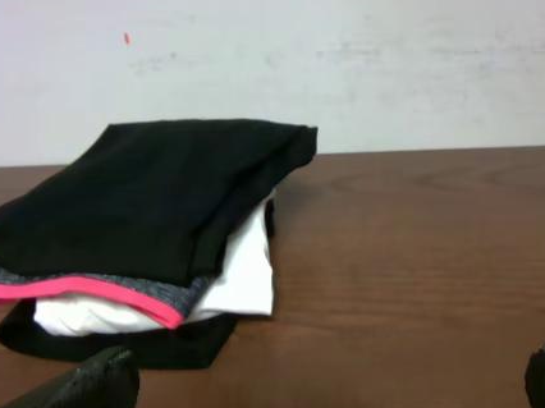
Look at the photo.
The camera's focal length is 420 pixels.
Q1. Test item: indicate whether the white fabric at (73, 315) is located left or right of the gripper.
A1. left

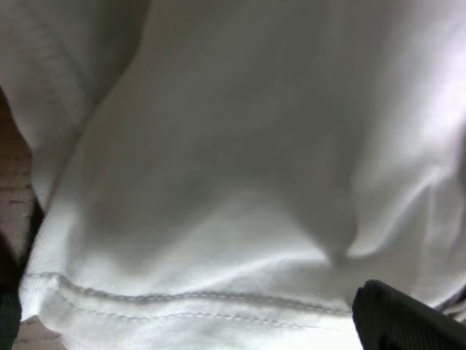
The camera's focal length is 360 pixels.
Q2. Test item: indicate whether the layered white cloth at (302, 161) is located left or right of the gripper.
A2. right

